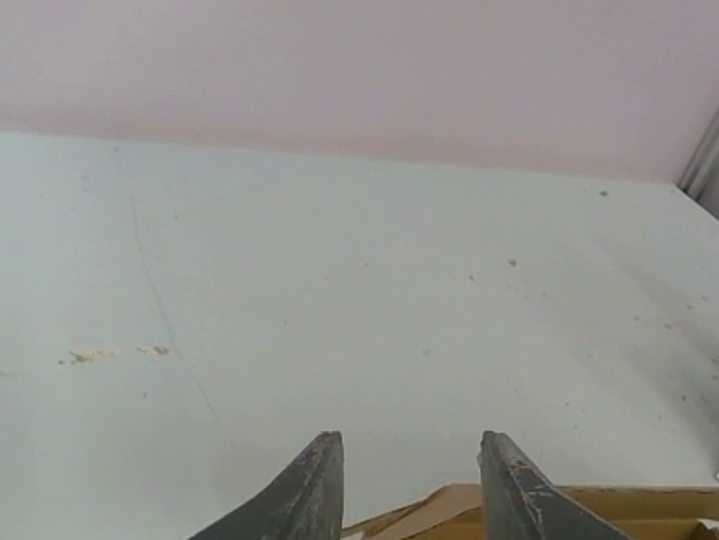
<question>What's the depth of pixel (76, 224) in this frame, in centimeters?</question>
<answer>52.3 centimeters.</answer>
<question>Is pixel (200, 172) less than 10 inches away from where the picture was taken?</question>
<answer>No.</answer>
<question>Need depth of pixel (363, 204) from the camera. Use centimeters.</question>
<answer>65.4 centimeters.</answer>
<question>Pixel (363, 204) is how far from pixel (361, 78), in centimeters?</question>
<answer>12.2 centimeters.</answer>
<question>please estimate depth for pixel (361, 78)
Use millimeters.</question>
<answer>687 millimeters.</answer>
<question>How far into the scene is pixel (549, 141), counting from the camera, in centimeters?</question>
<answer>81.2 centimeters.</answer>
